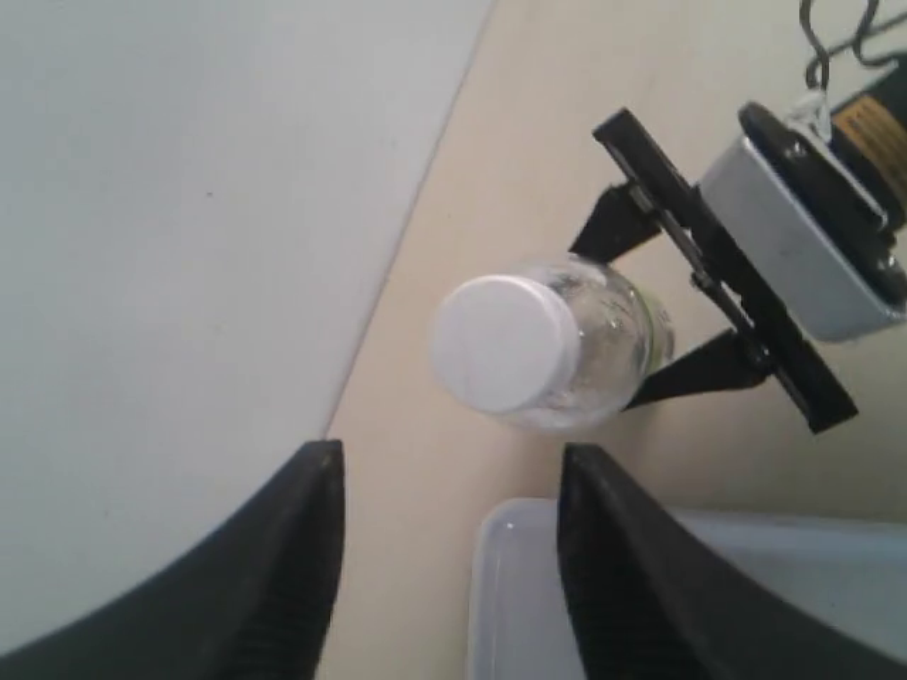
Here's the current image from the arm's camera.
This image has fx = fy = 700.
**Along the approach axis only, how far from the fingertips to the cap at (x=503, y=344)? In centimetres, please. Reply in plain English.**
Looking down the gripper's axis, the fingertips are behind the cap at (x=503, y=344) by 7.1 centimetres.

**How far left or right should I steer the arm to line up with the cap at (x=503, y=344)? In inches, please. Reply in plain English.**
The side offset from the fingertips to the cap at (x=503, y=344) works out to 0.5 inches right.

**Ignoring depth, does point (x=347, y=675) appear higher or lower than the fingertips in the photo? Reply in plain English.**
Point (x=347, y=675) is lower in the photo.

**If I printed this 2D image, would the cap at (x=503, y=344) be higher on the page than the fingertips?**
Yes.

